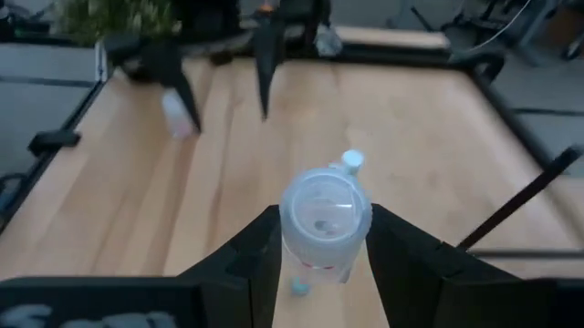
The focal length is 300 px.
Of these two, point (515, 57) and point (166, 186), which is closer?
point (166, 186)

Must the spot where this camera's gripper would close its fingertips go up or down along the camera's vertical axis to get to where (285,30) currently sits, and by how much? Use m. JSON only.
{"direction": "up", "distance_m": 0.139}

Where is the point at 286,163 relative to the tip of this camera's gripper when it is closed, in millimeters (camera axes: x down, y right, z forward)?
(-22, -21, 318)

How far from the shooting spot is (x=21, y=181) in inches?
14.31

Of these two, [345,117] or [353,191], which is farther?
[345,117]

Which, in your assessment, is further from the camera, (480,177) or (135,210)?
(480,177)

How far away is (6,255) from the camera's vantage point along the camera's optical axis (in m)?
0.305

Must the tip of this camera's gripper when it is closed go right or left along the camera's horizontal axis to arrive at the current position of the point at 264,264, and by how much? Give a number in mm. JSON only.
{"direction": "left", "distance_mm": 18}

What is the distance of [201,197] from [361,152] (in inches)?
9.59

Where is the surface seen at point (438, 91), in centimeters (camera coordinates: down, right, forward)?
(-15.0, 29.3, 59.4)

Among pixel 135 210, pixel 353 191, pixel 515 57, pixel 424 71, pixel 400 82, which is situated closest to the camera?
pixel 353 191

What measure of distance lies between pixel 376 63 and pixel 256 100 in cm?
29.3

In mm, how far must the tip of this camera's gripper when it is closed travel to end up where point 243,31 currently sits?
218

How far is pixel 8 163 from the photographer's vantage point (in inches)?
15.37

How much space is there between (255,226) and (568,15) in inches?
156.35

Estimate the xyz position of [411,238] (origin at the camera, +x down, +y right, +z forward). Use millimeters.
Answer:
(19, 31, 76)

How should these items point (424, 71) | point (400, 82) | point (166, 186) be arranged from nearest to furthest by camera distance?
1. point (166, 186)
2. point (400, 82)
3. point (424, 71)

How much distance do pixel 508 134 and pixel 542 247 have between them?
0.751ft

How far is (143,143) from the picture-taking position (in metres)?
0.429

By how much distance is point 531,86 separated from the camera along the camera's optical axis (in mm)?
2332

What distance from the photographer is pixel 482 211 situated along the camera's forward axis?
1.307 ft

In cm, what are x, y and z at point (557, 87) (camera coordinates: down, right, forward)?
(-62.4, 211.5, 234.1)

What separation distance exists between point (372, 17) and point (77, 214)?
3.230 meters

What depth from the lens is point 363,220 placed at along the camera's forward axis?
95 mm

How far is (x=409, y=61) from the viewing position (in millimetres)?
641

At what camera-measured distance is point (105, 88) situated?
506 millimetres

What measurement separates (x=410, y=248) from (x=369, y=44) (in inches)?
26.92
